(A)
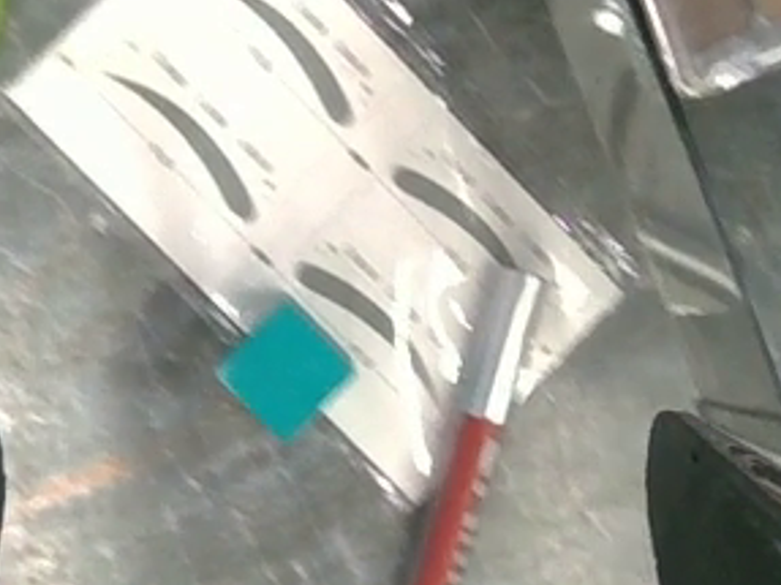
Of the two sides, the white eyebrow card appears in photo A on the left.
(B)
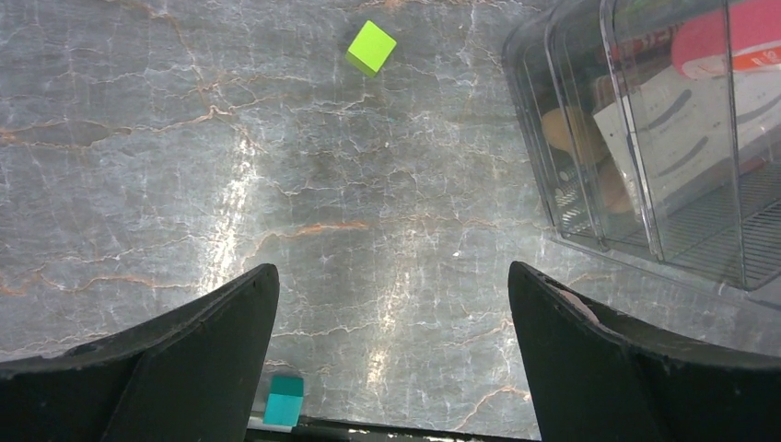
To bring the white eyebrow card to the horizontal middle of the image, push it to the left.
